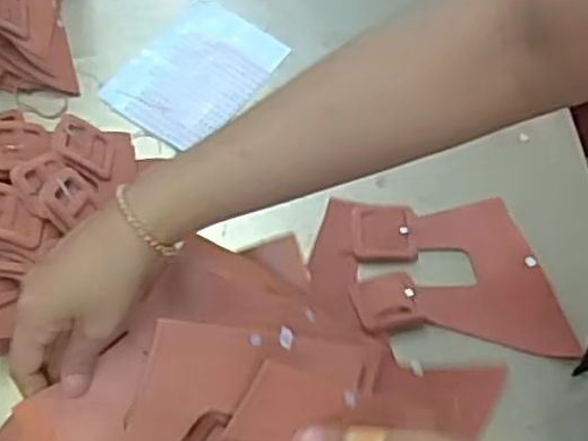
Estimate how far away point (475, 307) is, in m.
0.601
